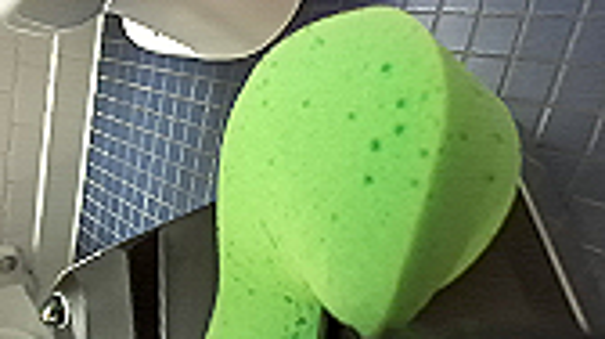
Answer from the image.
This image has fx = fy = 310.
Depth to the spot at pixel (570, 30), please. (in centimeters)
=> 38.0
Depth to the spot at pixel (595, 117), please. (in centimeters)
=> 36.6
Depth to the spot at pixel (81, 308), please. (in centimeters)
=> 44.8
Depth to the spot at pixel (203, 63), please. (in centimeters)
=> 68.8
